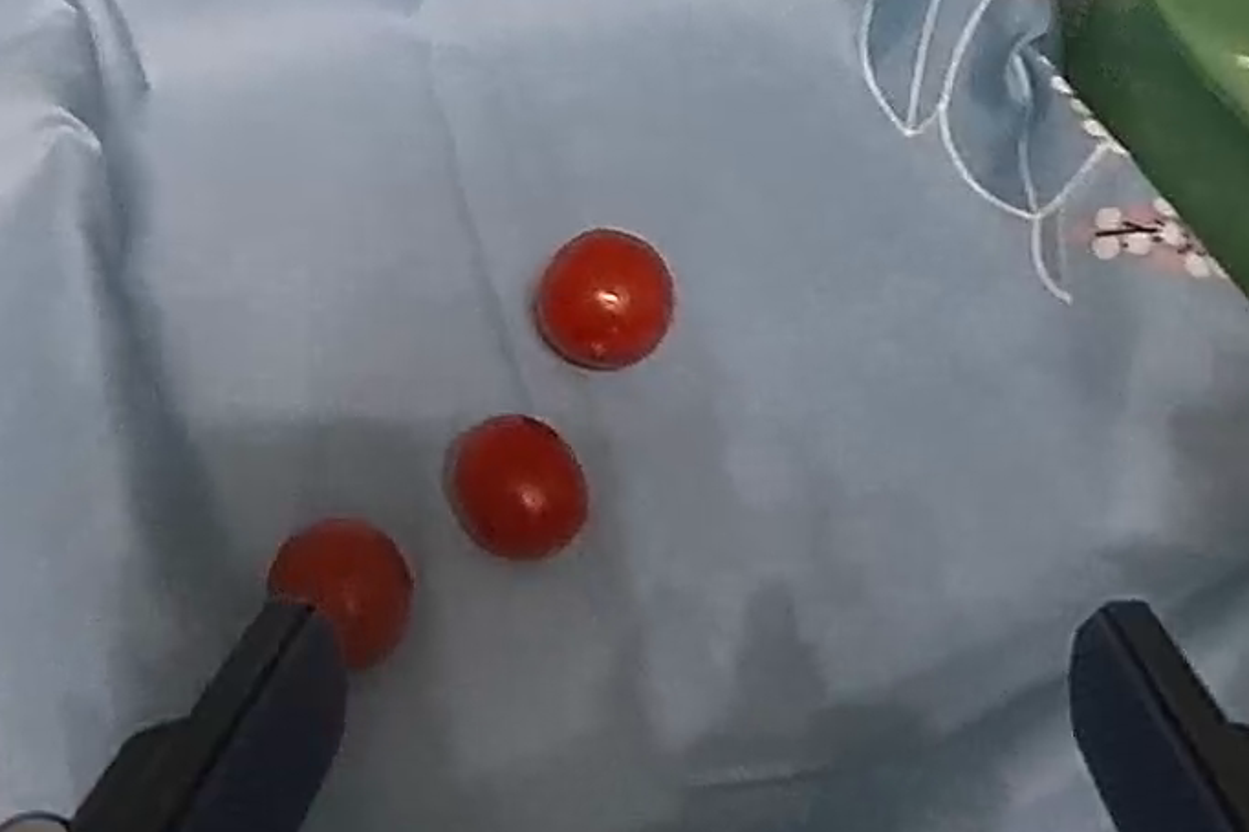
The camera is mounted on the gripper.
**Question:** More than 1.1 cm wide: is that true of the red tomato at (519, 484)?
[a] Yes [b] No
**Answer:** a

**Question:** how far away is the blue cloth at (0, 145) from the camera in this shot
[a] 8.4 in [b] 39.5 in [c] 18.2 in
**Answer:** a

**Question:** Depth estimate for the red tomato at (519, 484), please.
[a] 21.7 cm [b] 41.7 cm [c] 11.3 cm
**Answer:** a

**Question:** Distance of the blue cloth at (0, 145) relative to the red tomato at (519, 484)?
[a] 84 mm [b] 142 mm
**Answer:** b

